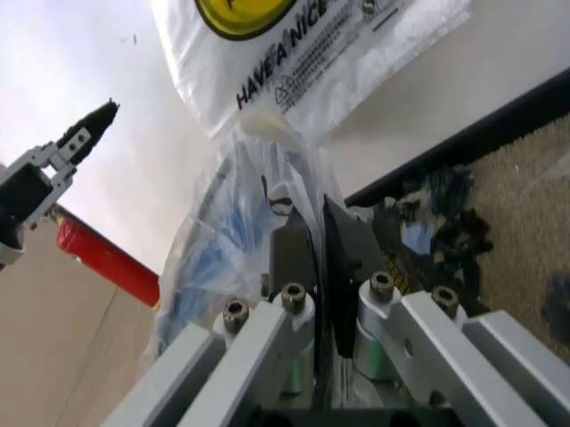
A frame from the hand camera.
* **farther from camera (the point at <543, 47> vs the point at <81, 401>):** The point at <81, 401>.
* **distance from the point at <22, 144> to the point at <426, 94>:** 82.5 cm.
* **distance from camera to the point at <64, 302>:** 180.0 cm.
* **camera-to-point at <145, 158> distance:** 60.4 cm.
* **deeper of the point at <22, 144> and the point at <426, 94>:** The point at <22, 144>.
* **direct distance the point at <145, 158>–the point at <543, 47>:** 65.6 cm.
* **the point at <64, 302> to the point at <81, 401> straight line:** 52.0 cm.
* **the point at <457, 146> camera distance:** 43.8 cm.
